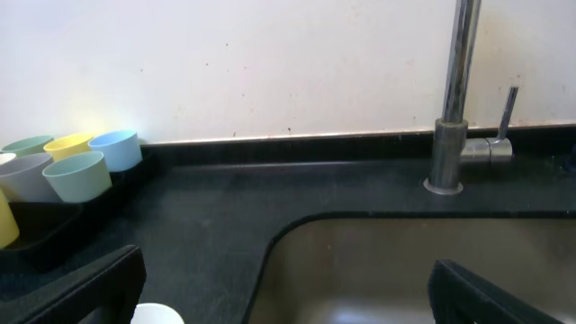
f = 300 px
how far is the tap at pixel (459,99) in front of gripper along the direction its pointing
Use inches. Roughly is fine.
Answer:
about 11 in
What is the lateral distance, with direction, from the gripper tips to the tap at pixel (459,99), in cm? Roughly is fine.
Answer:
right 20 cm
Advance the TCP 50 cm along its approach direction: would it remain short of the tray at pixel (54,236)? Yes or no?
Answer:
no
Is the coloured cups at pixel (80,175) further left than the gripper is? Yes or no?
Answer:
yes
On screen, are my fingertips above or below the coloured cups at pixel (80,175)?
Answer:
below
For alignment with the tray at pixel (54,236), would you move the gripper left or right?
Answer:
left
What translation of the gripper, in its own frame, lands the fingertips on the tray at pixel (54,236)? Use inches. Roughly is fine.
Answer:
left 11 in / down 6 in / forward 8 in
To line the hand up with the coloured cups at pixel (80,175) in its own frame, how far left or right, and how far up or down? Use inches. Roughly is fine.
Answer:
left 11 in / down 5 in
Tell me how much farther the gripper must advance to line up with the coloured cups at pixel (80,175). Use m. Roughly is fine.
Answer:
about 0.26 m
